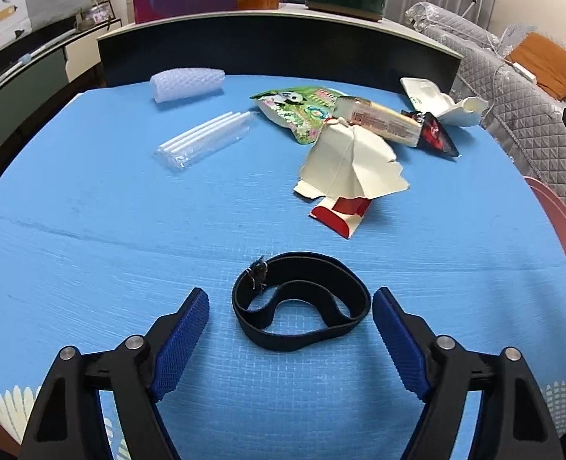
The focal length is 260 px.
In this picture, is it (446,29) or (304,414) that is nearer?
(304,414)

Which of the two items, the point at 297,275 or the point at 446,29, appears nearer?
the point at 297,275

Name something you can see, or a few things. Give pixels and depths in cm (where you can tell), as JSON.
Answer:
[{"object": "white moulded tray", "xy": [430, 96], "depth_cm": 29.9}, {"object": "black elastic band", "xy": [300, 299]}, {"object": "blue mat", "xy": [123, 222], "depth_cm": 16.0}, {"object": "green panda snack bag", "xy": [291, 107], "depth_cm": 23.6}, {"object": "white foam net sleeve", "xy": [187, 83]}, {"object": "yellow wrapped pack", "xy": [380, 119], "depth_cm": 19.4}]

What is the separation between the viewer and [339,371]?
114 mm

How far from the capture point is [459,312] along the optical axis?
0.133 m

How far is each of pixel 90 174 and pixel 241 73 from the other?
250mm

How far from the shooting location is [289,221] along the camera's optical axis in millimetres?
170

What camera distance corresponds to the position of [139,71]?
30.7 cm

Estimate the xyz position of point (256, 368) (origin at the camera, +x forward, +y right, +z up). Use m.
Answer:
(0.114, -0.014, -0.068)

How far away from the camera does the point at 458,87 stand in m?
0.853

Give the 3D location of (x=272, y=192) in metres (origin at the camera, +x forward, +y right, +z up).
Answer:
(0.185, -0.008, 0.027)

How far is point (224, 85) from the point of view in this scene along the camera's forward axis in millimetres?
298

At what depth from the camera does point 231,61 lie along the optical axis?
0.306m

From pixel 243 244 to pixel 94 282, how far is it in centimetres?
10.4

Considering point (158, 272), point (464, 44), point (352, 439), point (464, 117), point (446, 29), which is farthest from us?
point (446, 29)

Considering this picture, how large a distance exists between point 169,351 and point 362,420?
97 millimetres

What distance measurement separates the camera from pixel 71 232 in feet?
0.490

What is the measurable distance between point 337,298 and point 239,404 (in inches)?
3.02
